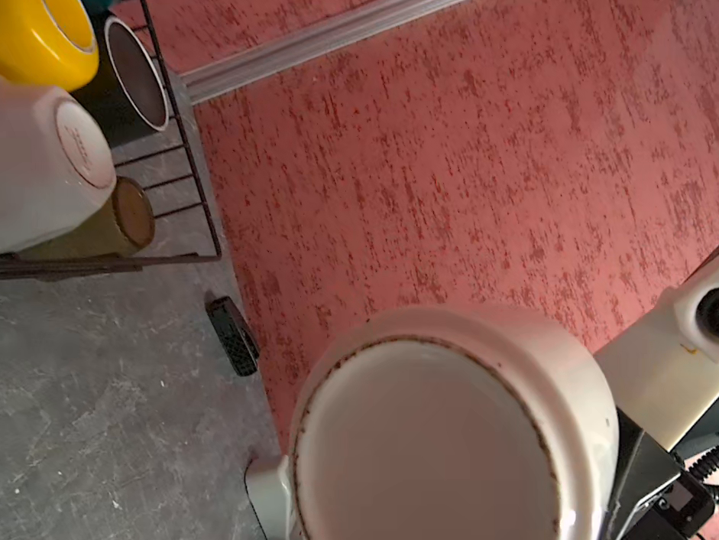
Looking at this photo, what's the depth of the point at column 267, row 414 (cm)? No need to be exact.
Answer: 79 centimetres
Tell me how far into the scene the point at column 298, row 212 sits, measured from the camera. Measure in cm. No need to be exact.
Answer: 89 centimetres
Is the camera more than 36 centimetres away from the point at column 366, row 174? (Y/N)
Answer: Y
